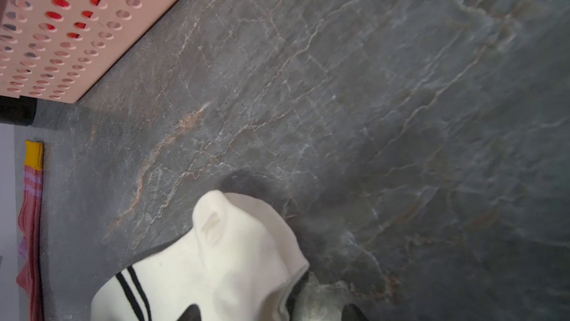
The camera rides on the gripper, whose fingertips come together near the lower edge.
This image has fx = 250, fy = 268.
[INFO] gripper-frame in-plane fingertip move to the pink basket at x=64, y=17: left 142 millimetres and up 105 millimetres
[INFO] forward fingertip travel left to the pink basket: 132 millimetres
